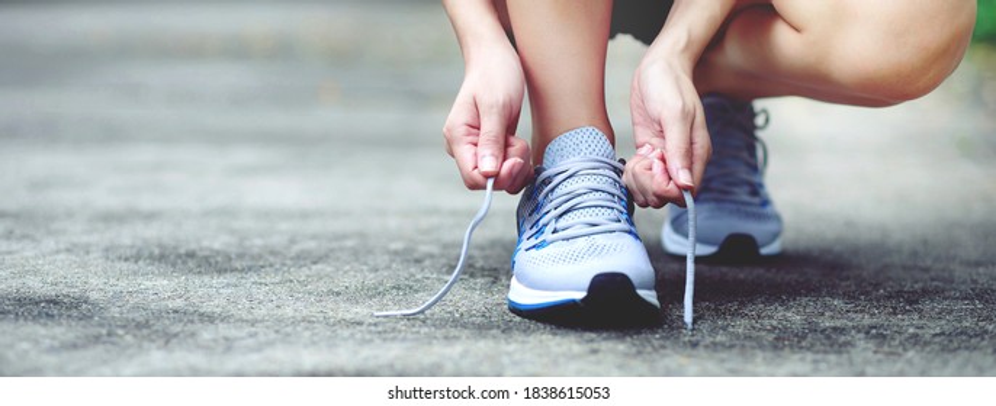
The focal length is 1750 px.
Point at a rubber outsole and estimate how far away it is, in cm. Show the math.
Position in the image: (597, 306)
Edge pixels: (508, 309), (656, 306)
Span in pixels = sqrt((656 - 508)^2 + (309 - 306)^2) = 148 px
Real span ≈ 9.9 cm
Depth = focal length * real span / span in pixels = 1750 * 9.9 / 148 = 117.1 cm
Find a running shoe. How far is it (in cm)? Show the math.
Position in the image: (581, 241)
Edge pixels: (568, 132), (591, 325)
Span in pixels = sqrt((591 - 568)^2 + (325 - 132)^2) = 194 px
Real span ≈ 13.4 cm
Depth = focal length * real span / span in pixels = 1750 * 13.4 / 194 = 120.9 cm
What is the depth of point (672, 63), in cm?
124.6
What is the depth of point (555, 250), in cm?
120.0
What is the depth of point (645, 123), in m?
1.238
